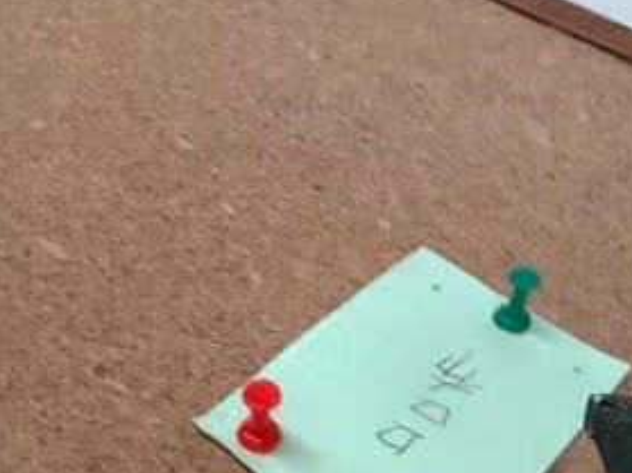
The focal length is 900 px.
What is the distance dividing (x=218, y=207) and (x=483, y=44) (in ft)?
0.401

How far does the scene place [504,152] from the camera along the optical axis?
0.243 m

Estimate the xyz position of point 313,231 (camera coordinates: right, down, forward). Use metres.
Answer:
(-0.001, -0.001, 0.203)

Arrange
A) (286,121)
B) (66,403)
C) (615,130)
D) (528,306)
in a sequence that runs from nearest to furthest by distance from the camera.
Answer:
(66,403) → (528,306) → (286,121) → (615,130)

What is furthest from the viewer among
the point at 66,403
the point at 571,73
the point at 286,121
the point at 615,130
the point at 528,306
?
the point at 571,73

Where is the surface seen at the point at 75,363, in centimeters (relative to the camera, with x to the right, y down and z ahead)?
(-4.5, 2.3, 16.1)

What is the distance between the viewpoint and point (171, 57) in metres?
0.252

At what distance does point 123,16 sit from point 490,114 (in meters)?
0.108

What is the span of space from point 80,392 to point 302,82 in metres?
0.125

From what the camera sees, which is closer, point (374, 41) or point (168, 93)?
point (168, 93)

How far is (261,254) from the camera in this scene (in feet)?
0.637

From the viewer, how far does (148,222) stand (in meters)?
0.195

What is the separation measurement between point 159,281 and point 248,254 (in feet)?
0.070

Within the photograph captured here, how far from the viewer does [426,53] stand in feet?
0.913

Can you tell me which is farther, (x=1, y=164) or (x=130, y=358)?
(x=1, y=164)

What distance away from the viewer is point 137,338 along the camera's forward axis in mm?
168

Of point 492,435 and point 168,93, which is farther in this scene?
point 168,93

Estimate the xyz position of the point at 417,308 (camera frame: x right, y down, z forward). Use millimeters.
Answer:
(21, 15, 189)

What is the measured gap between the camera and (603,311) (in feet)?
0.658

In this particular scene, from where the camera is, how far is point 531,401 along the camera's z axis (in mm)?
175

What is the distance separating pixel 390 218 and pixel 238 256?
40 mm

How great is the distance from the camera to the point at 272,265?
0.630 feet

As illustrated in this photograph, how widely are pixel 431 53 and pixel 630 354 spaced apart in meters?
0.122
